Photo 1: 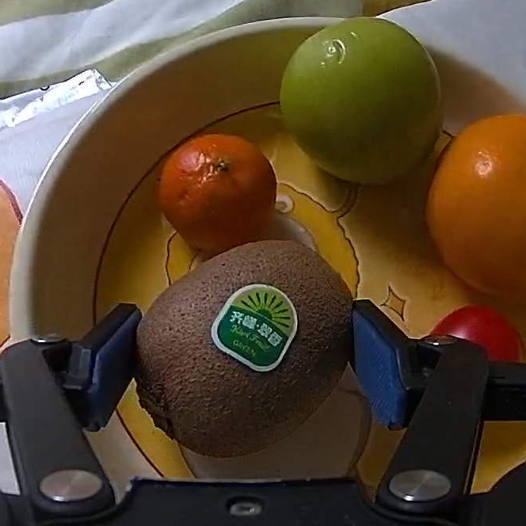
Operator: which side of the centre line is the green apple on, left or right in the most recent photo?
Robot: Right
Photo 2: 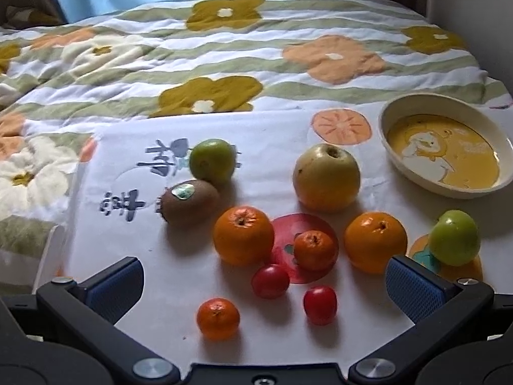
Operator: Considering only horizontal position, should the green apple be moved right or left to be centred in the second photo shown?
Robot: Left
